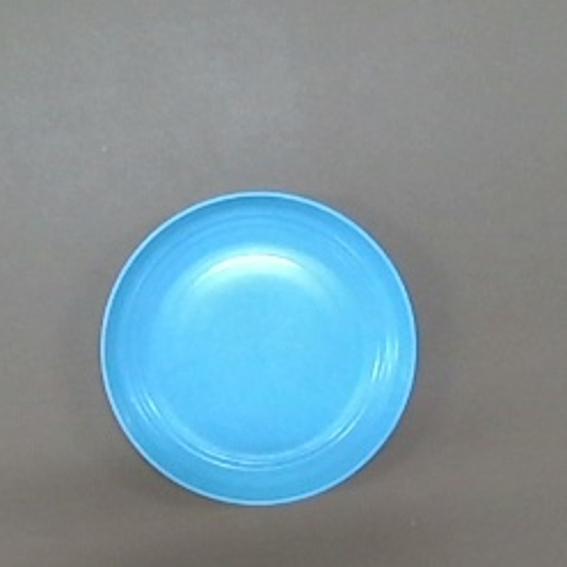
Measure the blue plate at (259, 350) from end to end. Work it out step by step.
Physical size ≈ 19.7 cm
Edges: (101, 348), (414, 348)
Apparent size = 414 - 101 = 313 px
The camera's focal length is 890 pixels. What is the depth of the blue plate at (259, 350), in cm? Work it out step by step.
Distance = focal length × physical size / apparent size = 890 × 19.7 / 313 = 56.0 cm
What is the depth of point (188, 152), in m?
0.56
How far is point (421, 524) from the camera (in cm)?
60.2
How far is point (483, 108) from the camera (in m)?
0.56
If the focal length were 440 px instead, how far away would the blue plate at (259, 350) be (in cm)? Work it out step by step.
Distance = focal length × physical size / apparent size = 440 × 19.7 / 313 = 27.7 cm
